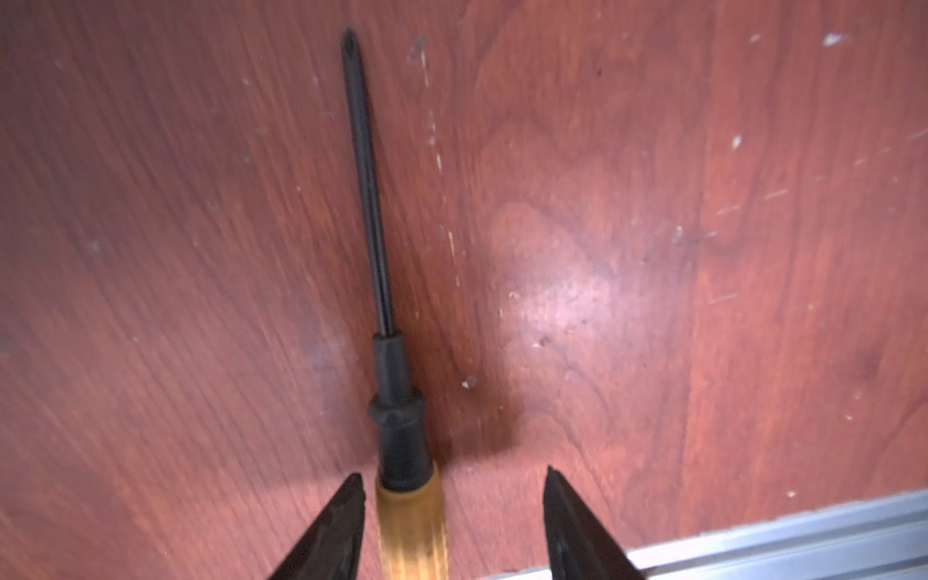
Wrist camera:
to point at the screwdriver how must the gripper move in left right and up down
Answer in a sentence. The move is 1.4 cm to the left and 0.7 cm down.
